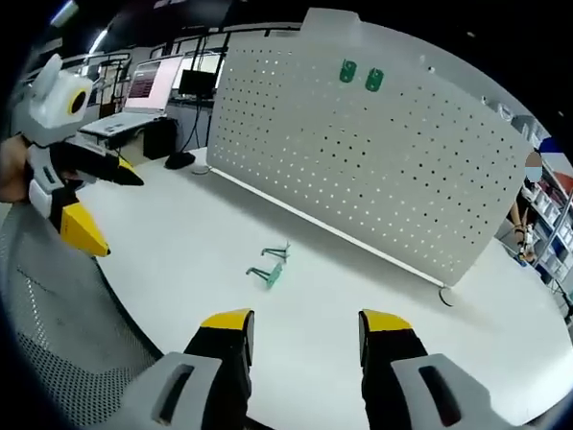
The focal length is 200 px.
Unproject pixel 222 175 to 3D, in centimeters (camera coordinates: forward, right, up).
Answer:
(52.5, -17.6, 10.7)

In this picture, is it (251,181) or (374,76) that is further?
(251,181)

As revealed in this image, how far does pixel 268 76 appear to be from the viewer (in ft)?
1.16

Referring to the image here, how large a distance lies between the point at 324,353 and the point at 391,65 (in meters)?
0.44

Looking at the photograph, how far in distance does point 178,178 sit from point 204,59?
5.00 meters

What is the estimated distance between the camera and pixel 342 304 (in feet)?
0.88

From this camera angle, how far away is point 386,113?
11.06 inches

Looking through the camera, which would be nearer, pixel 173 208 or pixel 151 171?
pixel 173 208

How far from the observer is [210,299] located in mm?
230

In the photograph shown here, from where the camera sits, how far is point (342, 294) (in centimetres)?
28.5

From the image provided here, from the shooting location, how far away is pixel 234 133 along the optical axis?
0.45m

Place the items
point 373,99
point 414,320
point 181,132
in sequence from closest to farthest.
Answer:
1. point 414,320
2. point 373,99
3. point 181,132

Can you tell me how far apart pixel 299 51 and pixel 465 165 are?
0.38 metres

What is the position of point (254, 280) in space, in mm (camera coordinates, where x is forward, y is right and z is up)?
(274, -46, -92)

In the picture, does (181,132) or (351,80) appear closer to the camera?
(351,80)

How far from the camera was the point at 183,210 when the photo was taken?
0.36m

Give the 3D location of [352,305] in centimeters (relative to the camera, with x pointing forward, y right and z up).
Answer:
(26.7, 9.6, -13.5)

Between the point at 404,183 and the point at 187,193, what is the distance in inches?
17.37

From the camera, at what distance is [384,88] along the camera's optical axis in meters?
0.26

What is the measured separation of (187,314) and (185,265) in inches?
3.16

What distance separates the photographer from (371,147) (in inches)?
12.49

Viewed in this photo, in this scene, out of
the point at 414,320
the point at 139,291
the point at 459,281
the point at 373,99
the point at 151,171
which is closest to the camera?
the point at 139,291

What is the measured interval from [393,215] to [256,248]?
25.4cm
